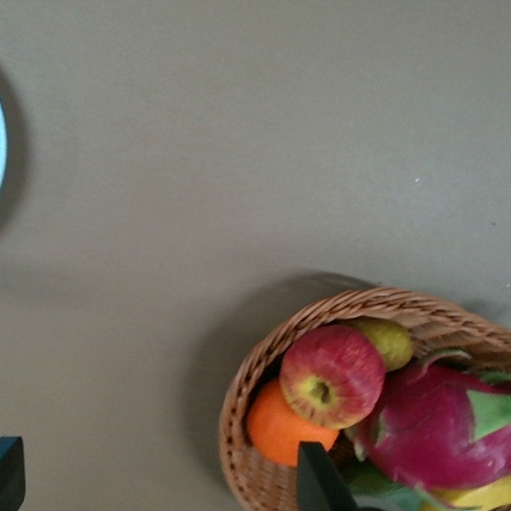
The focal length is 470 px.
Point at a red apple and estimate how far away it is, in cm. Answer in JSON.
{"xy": [332, 370], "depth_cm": 31.1}
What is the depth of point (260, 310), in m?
0.417
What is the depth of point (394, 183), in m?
0.394
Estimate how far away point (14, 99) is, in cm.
36.4
